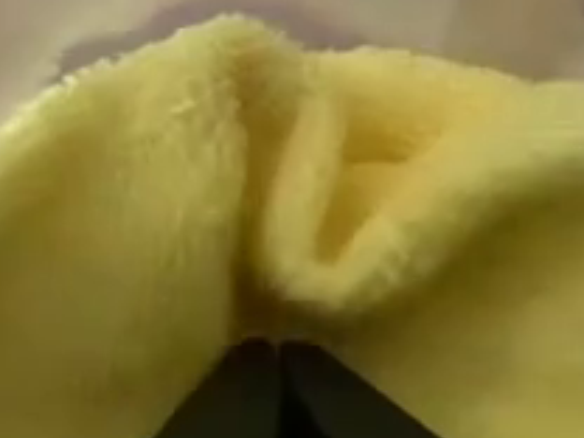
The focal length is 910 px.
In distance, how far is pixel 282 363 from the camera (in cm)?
9.9

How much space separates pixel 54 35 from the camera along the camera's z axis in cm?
16.2

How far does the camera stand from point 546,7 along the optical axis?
17.3 centimetres

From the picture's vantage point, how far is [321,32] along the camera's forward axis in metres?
0.168

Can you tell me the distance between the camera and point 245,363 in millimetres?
98
